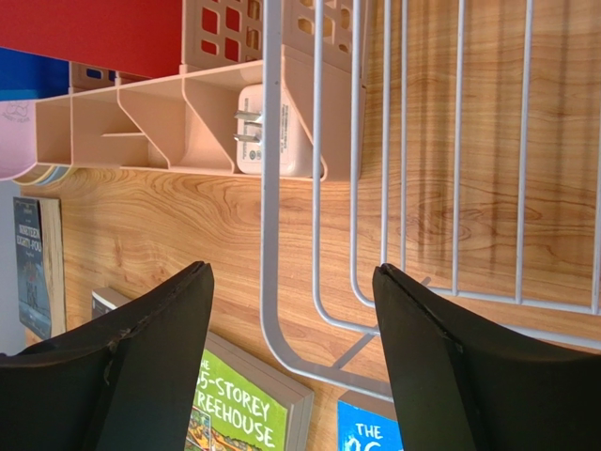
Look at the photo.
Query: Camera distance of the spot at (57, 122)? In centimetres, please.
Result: The camera is 40.5 cm from the spot at (57, 122).
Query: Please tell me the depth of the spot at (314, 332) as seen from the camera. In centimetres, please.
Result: 31.6 cm or so.
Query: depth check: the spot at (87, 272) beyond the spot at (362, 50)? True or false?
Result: True.
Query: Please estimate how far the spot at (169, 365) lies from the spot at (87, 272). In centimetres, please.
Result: Approximately 51.1 cm.
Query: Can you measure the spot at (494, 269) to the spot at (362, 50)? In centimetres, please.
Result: Around 16.0 cm, point to point.
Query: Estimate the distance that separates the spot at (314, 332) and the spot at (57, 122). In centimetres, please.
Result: They're about 33.2 cm apart.
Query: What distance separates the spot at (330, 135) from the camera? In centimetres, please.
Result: Estimated at 23.6 cm.
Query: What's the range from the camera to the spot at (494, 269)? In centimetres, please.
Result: It's roughly 23.4 cm from the lens.
